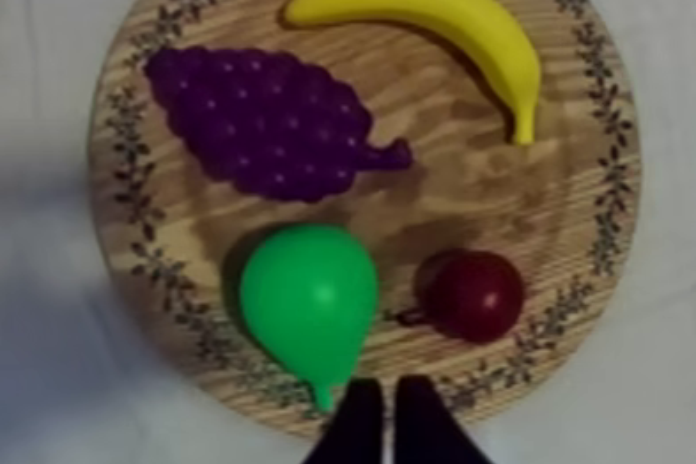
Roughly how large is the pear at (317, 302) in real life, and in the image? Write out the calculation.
True span ~ 7.3 cm
Edges: (261, 242), (360, 348)
Span in the image = sqrt((360 - 261)**2 + (348 - 242)**2) = 145 px
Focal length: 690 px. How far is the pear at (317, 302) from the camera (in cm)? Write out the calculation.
Distance from the camera = focal length * true span / span in the image = 690 * 7.3 / 145 = 34.7 cm
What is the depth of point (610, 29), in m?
0.428
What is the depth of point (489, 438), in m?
0.415
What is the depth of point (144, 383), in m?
0.363
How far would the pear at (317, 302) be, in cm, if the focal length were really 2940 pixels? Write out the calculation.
Distance from the camera = focal length * true span / span in the image = 2940 * 7.3 / 145 = 148.0 cm
